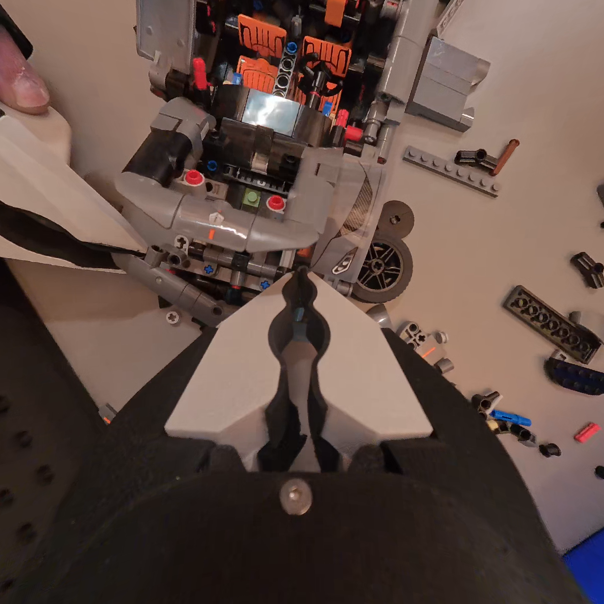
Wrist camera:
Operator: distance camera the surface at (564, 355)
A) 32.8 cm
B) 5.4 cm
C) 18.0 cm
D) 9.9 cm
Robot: C
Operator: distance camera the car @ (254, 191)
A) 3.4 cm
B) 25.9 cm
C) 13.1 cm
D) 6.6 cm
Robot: C
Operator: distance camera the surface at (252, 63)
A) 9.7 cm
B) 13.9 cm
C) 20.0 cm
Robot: B
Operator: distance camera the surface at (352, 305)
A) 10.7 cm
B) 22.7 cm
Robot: A
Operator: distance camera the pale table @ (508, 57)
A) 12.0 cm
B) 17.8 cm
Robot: B
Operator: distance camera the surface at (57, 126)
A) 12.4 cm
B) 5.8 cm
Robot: A
